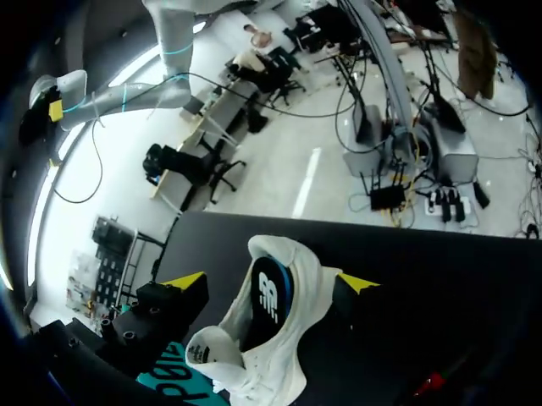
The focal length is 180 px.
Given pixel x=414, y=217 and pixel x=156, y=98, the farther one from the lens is pixel x=414, y=217.
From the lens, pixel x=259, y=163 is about 2036 millimetres away.
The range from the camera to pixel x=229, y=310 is 173 millimetres.
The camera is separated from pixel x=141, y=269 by 2276 millimetres.
